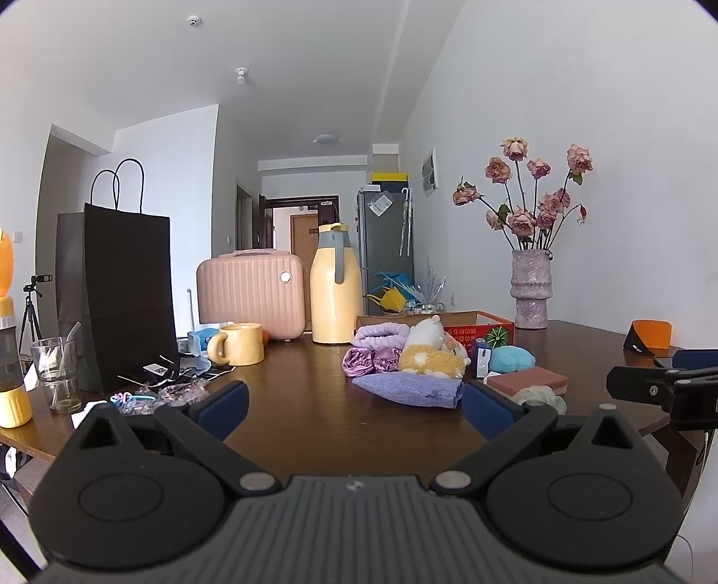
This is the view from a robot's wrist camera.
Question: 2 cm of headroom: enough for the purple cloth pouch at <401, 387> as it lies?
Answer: no

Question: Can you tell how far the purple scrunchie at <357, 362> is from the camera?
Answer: ~57.0 cm

